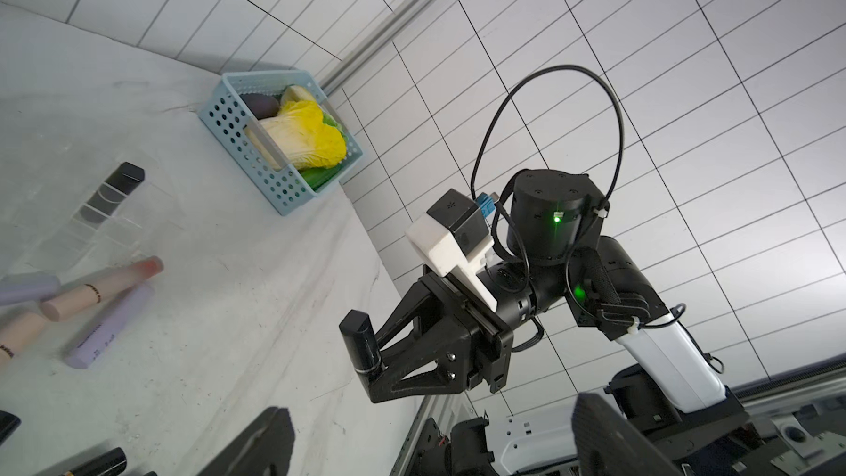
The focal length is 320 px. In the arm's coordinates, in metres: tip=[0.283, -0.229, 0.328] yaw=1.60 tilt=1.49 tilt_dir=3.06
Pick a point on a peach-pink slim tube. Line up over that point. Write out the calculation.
Peach-pink slim tube: pixel (95, 292)
Spot straight below the gripper: below the image
Error right in the image ~ -0.085 m
Error up in the image ~ 0.158 m
Image right, in the arm's axes = (cos(yaw), sin(yaw)) = (cos(1.60), sin(1.60)) = (-0.029, 1.000)
Image up, in the arm's axes = (-sin(yaw), cos(yaw)) = (-1.000, -0.029)
Move = error right * image right + error up * image up = -0.085 * (-0.029, 1.000) + 0.158 * (-1.000, -0.029) = (-0.156, -0.090) m
Target = tip + move = (0.283, -0.229) + (-0.156, -0.090) = (0.127, -0.319) m
Distance to move = sqrt((-0.156)**2 + (-0.090)**2) = 0.180 m
Lined up to begin with (within 0.02 m)? 0.180 >= 0.02, so no
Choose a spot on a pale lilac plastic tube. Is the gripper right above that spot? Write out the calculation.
Pale lilac plastic tube: pixel (130, 304)
Spot straight below the gripper: below the image
Error right in the image ~ -0.059 m
Error up in the image ~ 0.168 m
Image right, in the arm's axes = (cos(yaw), sin(yaw)) = (cos(1.60), sin(1.60)) = (-0.029, 1.000)
Image up, in the arm's axes = (-sin(yaw), cos(yaw)) = (-1.000, -0.029)
Move = error right * image right + error up * image up = -0.059 * (-0.029, 1.000) + 0.168 * (-1.000, -0.029) = (-0.166, -0.064) m
Target = tip + move = (0.283, -0.229) + (-0.166, -0.064) = (0.117, -0.293) m
Distance to move = sqrt((-0.166)**2 + (-0.064)**2) = 0.178 m
Lined up (within 0.02 m)? 0.178 >= 0.02, so no
